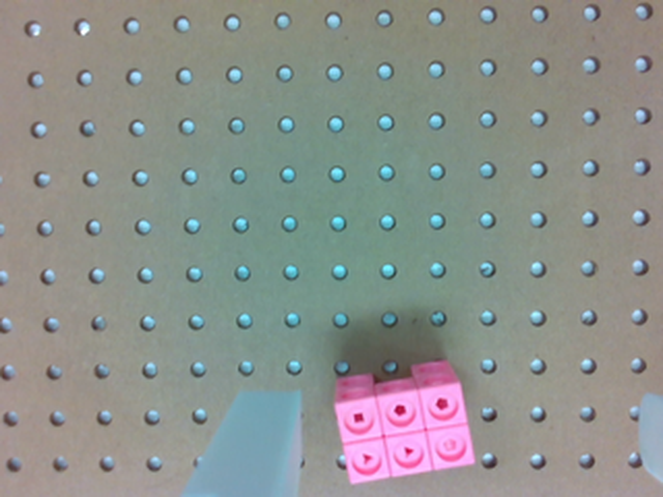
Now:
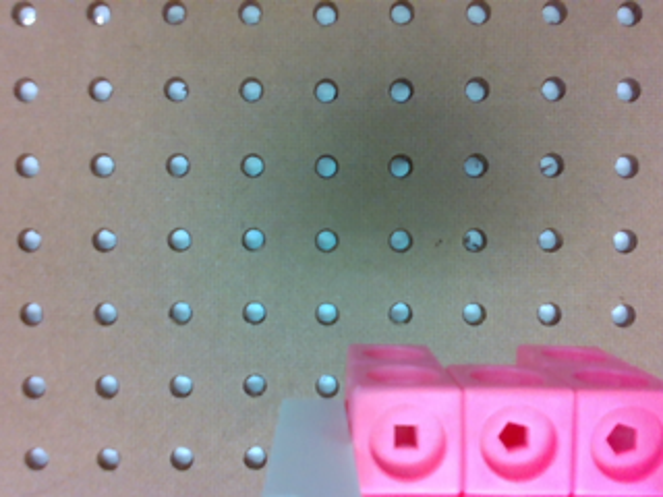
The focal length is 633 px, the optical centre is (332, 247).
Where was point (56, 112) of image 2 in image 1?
[163, 241]
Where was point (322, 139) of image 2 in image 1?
[336, 255]
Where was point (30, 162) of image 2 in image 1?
[146, 273]
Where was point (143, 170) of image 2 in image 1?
[220, 277]
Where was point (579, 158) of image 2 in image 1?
[506, 264]
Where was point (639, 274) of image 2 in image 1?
[548, 340]
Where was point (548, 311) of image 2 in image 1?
[488, 363]
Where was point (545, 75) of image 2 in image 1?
[483, 211]
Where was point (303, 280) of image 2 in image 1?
[325, 346]
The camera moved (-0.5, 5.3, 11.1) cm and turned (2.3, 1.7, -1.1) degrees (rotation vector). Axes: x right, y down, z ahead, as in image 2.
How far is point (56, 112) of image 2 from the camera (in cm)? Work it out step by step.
In image 1: (163, 241)
Lens distortion: small
Corrected for the turn = (163, 241) rotated by (-2.3, -1.7, 1.1) degrees = (143, 263)
Disparity in y = 263 - 112 = 151 px
Pixels from centre = 263 - 247 = 16 px
Depth = (focal length * move down - pixels from centre * move ahead) / disparity = (633 * 5.3 - 16 * 11.1) / 151 = (3354.9 - 177.6) / 151 = 3177.3 / 151 = 21.0 cm
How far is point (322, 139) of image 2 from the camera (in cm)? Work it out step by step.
In image 1: (336, 255)
Lens distortion: small
Corrected for the turn = (336, 255) rotated by (-2.3, -1.7, 1.1) degrees = (317, 280)
Disparity in y = 280 - 139 = 141 px
Pixels from centre = 280 - 247 = 33 px
Depth = (focal length * move down - pixels from centre * move ahead) / disparity = (633 * 5.3 - 33 * 11.1) / 141 = (3354.9 - 366.3) / 141 = 2988.6 / 141 = 21.2 cm
